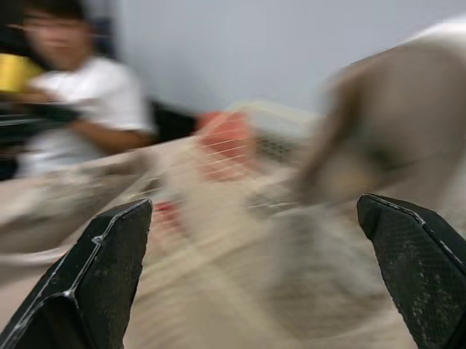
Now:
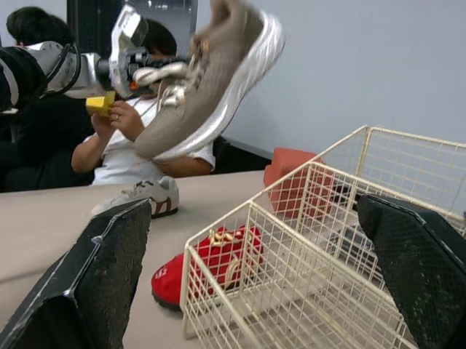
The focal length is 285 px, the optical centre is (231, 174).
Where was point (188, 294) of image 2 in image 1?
hidden
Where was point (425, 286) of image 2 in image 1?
on the gripper
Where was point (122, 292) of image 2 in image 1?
on the gripper
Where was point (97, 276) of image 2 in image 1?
on the gripper
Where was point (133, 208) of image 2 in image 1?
on the gripper
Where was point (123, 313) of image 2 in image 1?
on the gripper
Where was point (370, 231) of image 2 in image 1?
on the gripper
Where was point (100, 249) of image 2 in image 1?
on the gripper
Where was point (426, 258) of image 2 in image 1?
on the gripper
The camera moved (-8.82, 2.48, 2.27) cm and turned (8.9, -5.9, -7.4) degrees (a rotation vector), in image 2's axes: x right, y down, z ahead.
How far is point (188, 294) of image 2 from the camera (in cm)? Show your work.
In image 1: hidden, so can't triangulate
Depth by eye ≈ 27.4 cm
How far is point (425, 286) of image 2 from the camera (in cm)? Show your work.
In image 1: it moves with the camera, so can't triangulate
Depth by eye ≈ 6.7 cm
